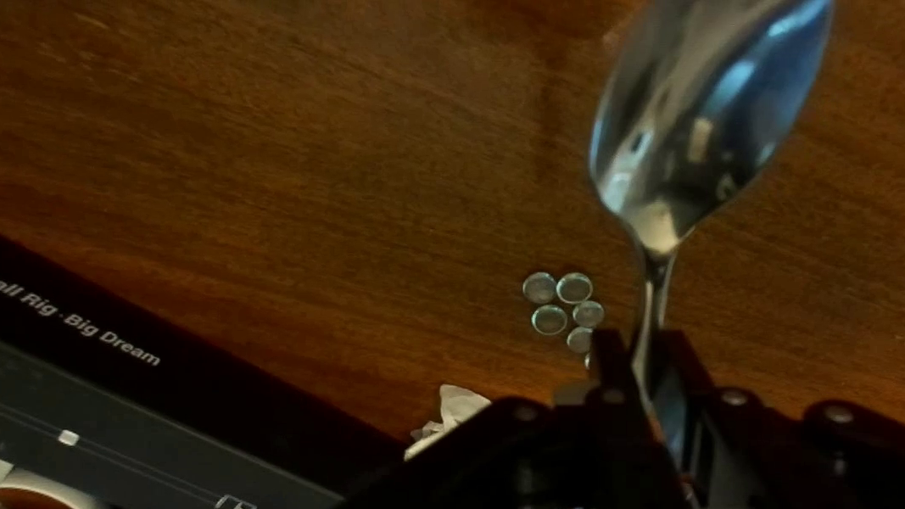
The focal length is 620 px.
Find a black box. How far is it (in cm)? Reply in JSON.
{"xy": [120, 356], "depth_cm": 33.4}
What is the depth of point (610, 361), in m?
0.149
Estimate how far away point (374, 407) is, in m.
0.420
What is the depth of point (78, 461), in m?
0.341
